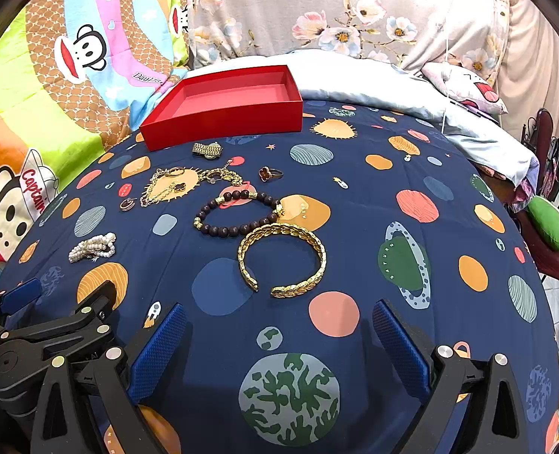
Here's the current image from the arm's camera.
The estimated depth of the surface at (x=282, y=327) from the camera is 12 centimeters.
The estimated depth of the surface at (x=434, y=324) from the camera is 11 centimeters.
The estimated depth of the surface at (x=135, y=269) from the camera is 15 centimeters.
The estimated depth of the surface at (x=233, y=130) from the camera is 29 centimeters.
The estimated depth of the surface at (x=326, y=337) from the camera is 12 centimeters.
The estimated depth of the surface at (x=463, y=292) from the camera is 13 centimeters.
